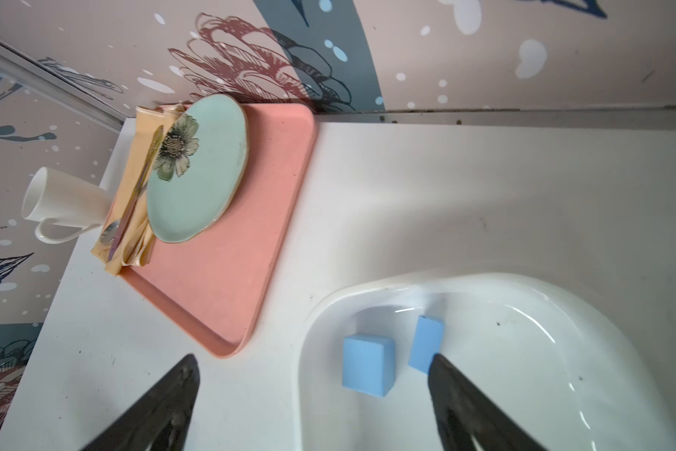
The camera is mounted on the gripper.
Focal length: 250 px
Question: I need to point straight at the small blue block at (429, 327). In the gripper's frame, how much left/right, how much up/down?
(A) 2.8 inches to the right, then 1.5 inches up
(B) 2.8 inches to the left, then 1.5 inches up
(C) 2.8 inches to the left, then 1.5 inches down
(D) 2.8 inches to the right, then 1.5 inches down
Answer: D

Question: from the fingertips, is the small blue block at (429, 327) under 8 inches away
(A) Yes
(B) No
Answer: A

